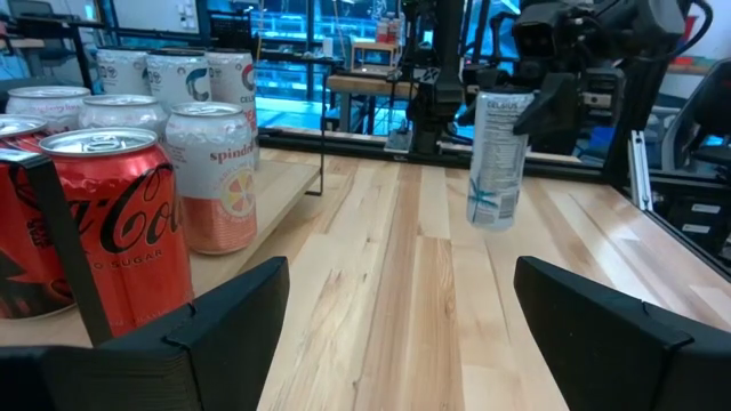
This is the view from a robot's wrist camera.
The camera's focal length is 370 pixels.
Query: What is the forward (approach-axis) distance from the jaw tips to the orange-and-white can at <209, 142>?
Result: 183 millimetres
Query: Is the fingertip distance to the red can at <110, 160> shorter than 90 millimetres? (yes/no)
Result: no
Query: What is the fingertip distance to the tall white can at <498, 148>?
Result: 309 millimetres
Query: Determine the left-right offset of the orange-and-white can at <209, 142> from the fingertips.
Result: left 132 millimetres
